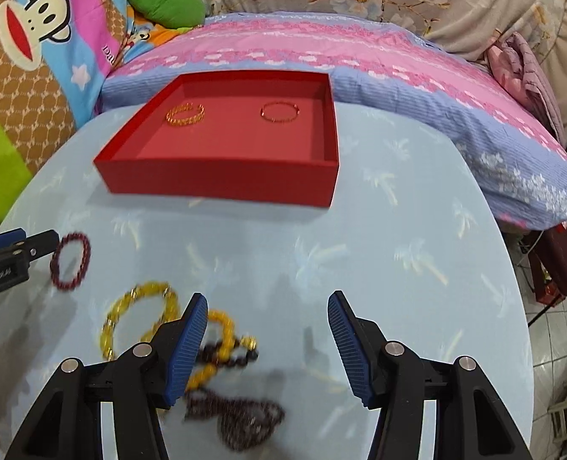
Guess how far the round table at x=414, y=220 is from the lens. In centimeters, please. Around 23.0 centimeters
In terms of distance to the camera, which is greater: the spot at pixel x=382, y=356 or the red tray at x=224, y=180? The red tray at x=224, y=180
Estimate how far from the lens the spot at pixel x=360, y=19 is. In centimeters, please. Around 80.5 centimeters
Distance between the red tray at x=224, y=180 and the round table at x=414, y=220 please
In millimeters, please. Around 180 millimeters
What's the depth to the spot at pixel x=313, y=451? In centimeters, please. Around 11.8 centimeters
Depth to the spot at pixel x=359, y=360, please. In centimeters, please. Around 7.5 centimeters
